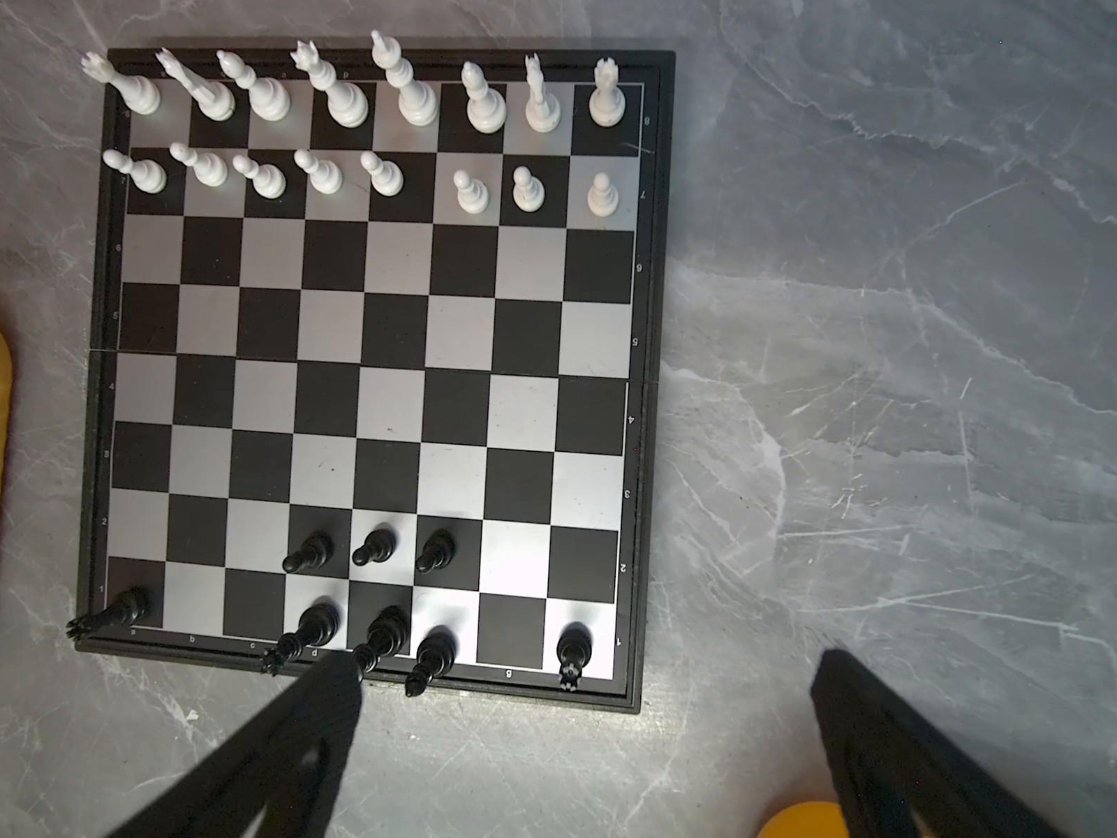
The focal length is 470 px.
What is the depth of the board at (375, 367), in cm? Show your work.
Real size ≈ 31.5 cm
Edges: (91, 352), (657, 382)
Size in pixels = √((657 - 91)² + (382 - 352)²) = 567 px
Depth = focal length · real size / size in pixels = 470 · 31.5 / 567 = 26.1 cm
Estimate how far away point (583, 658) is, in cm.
23.1
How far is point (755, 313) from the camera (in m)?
0.256
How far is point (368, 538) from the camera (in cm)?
24.2
